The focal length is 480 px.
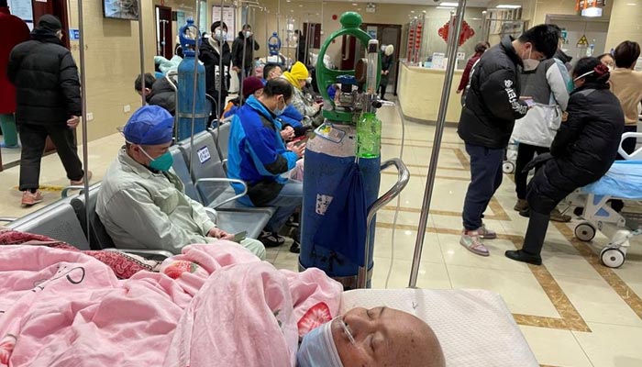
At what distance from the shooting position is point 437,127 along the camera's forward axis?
4.89ft

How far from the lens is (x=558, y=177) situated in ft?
10.7

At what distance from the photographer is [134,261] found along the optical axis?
5.64 feet

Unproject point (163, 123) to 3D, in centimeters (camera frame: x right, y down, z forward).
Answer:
(-70, -27, 217)

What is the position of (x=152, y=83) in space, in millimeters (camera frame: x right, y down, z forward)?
(-1675, -999, 4824)

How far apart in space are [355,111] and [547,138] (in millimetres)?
3010

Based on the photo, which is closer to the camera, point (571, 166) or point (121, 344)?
point (121, 344)

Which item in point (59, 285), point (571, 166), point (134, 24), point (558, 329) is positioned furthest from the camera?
point (134, 24)

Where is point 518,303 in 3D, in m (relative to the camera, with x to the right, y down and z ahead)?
(1.20, 0.73, 2.95)

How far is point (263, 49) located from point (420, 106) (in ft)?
19.4

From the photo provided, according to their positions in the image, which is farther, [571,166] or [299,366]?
[571,166]

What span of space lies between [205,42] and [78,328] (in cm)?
496

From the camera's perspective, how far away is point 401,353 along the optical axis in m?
1.14

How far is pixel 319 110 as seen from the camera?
6.32 m

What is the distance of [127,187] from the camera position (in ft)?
6.71

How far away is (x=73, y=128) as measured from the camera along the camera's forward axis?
461 cm

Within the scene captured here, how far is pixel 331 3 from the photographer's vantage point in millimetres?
14195

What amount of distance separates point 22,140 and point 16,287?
3.16 metres

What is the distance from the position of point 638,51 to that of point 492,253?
221cm

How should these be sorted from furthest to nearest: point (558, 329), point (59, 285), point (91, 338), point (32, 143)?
1. point (32, 143)
2. point (558, 329)
3. point (59, 285)
4. point (91, 338)

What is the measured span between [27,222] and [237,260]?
88cm

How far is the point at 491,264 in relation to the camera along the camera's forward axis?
11.3ft

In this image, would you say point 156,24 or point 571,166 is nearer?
point 571,166
